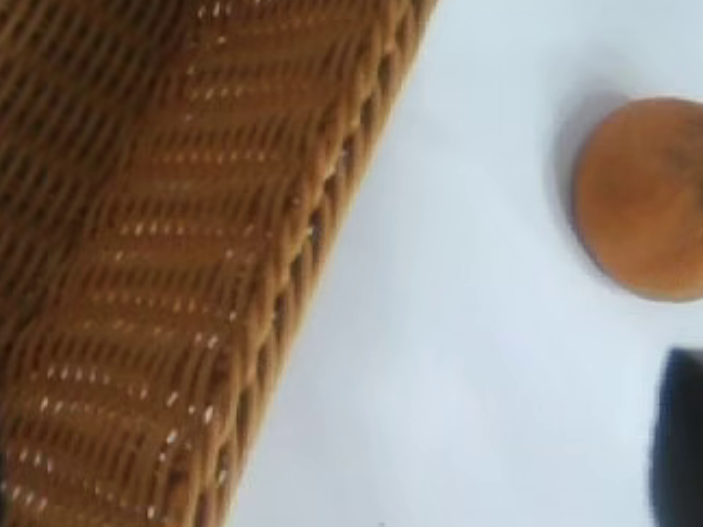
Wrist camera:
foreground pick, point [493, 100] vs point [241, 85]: point [241, 85]
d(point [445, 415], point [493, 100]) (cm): 12
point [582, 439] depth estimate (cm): 46
